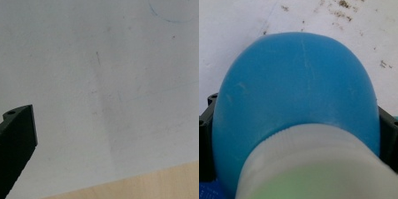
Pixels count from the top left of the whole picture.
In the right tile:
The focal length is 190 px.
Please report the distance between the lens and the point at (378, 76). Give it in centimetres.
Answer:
I'd say 23.8 cm.
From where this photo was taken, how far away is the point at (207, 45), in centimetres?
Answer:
Its depth is about 19.3 cm.
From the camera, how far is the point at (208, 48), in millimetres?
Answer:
I'd estimate 193 mm.
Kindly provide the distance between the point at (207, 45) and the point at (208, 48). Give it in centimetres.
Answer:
Around 0.3 cm, point to point.
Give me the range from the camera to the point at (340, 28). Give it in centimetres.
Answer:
It's about 21.4 cm away.
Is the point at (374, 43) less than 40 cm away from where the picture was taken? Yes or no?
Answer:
Yes
